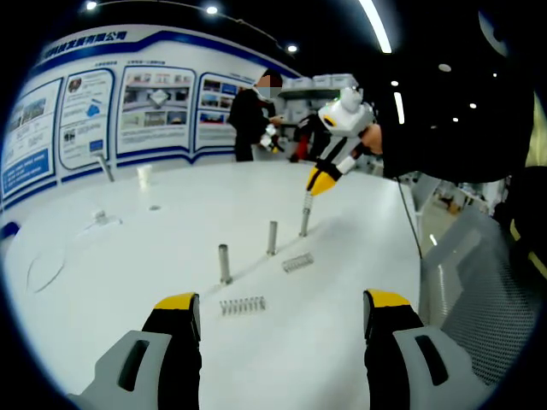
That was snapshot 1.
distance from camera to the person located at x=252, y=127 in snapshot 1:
139 centimeters
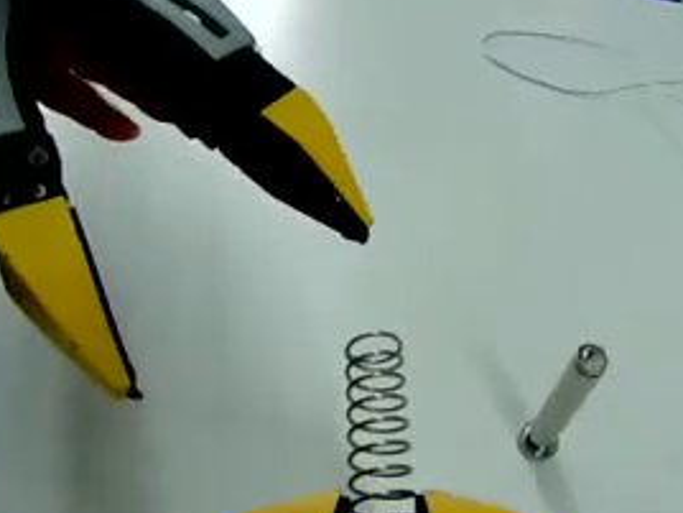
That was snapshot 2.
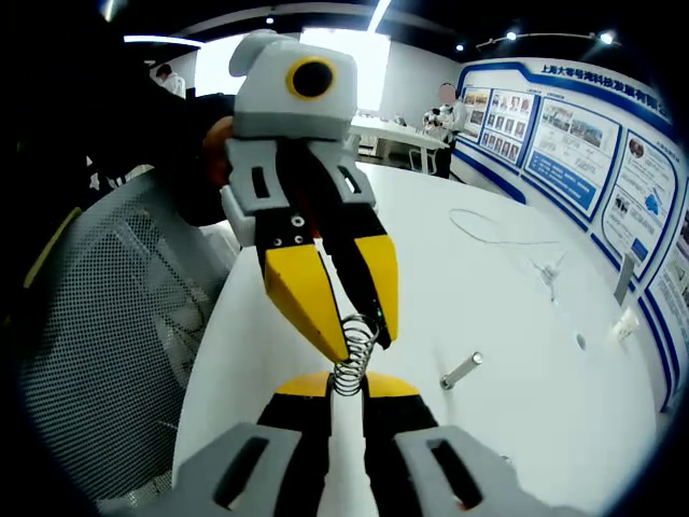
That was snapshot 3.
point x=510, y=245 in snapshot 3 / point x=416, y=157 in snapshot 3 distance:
196 centimeters
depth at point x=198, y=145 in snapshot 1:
209 centimeters
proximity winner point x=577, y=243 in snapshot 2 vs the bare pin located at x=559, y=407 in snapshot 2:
the bare pin located at x=559, y=407 in snapshot 2
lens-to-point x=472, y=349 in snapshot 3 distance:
22 centimeters
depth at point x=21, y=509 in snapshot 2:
16 centimeters
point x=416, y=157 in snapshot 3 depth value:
206 centimeters
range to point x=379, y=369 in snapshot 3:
20 centimeters
